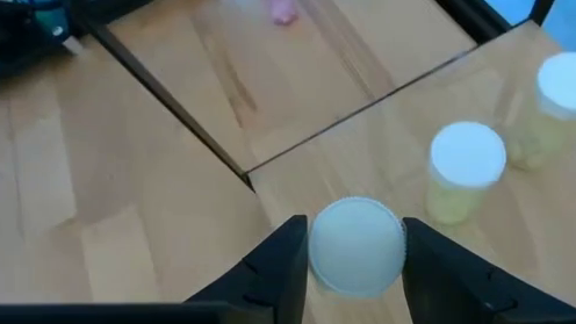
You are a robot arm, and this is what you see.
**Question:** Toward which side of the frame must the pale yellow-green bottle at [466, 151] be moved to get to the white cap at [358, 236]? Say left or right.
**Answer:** left

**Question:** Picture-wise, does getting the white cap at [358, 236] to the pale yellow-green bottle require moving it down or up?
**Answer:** up

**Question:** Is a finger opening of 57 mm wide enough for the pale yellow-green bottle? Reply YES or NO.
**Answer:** YES

